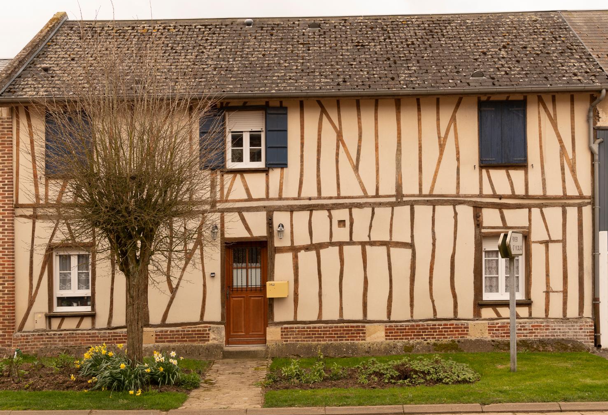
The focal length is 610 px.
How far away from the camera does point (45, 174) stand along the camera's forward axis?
11942mm

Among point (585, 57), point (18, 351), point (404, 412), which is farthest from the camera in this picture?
point (585, 57)

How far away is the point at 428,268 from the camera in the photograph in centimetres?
1208

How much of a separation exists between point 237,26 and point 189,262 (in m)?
5.88

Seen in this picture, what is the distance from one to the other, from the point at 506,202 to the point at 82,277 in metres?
8.66

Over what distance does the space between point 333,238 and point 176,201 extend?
3906 millimetres

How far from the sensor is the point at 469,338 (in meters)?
12.0

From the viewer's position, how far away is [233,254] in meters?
12.4

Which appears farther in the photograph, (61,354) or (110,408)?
(61,354)

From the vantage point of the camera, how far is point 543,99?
12099mm

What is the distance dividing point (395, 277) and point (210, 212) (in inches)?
153

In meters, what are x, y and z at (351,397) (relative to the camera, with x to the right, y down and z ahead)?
(0.69, 2.73, 8.79)

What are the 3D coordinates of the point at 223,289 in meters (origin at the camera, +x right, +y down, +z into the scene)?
(-1.60, 1.63, 12.16)

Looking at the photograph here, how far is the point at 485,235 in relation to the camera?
479 inches

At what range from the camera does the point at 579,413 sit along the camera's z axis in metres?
8.32

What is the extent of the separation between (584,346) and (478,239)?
2.95 m

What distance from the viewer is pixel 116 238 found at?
30.1ft

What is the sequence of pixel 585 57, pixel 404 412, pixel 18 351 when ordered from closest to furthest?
pixel 404 412, pixel 18 351, pixel 585 57

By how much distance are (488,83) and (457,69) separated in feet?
2.65

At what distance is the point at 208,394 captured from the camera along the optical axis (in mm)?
9482

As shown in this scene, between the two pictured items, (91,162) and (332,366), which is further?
(332,366)

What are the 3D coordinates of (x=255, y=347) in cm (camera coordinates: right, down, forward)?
(-97, 279, 1219)

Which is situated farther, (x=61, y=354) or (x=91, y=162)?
(x=61, y=354)
